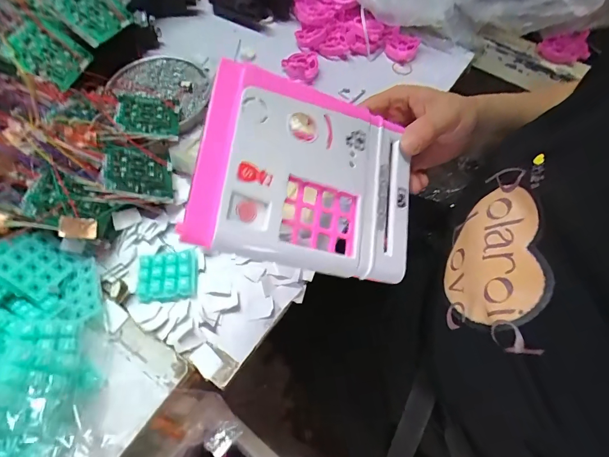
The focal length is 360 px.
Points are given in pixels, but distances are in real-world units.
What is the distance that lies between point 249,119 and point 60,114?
0.273 metres

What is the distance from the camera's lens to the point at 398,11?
1.775 ft

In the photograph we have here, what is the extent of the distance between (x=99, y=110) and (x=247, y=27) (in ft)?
0.962

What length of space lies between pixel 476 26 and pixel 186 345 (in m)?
0.613

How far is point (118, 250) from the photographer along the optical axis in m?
0.389

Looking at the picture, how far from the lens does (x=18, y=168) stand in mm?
346

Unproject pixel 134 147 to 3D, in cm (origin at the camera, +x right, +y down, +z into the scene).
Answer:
(-19.5, -9.3, 41.8)

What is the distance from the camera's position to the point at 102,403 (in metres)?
0.309

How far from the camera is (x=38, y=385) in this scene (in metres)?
0.272

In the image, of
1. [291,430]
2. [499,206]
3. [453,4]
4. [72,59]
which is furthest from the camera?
[291,430]

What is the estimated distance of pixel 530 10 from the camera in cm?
49.8

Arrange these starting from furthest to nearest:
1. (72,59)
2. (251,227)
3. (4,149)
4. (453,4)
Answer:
(453,4)
(72,59)
(4,149)
(251,227)

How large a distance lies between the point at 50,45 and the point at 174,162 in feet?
0.684

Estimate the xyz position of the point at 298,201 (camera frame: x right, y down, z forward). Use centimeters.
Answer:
(-0.4, -1.9, 24.7)

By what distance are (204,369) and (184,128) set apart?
0.961 feet

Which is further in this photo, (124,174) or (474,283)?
(124,174)

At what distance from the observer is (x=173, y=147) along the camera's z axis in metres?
0.431

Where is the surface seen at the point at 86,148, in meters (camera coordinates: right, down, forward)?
(-0.236, -0.087, 0.393)

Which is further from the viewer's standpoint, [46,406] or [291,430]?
[291,430]

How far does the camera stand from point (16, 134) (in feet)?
1.154

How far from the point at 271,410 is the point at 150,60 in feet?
2.743

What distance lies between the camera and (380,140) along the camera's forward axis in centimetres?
28.2

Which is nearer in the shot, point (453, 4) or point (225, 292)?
point (225, 292)
